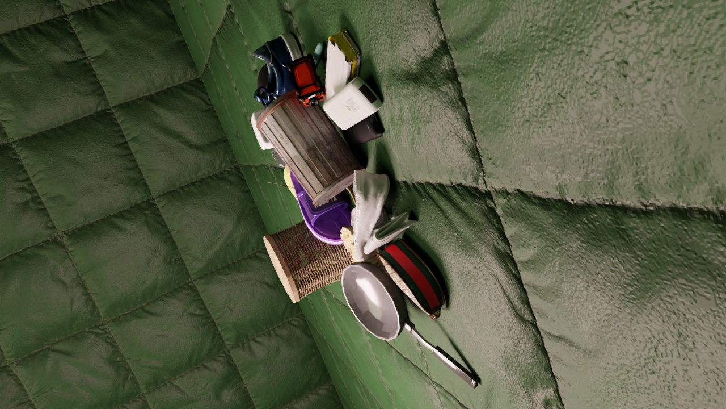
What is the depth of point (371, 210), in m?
0.951
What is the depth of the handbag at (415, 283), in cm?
95.7
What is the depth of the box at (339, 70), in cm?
89.6
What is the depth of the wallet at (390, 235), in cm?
91.8
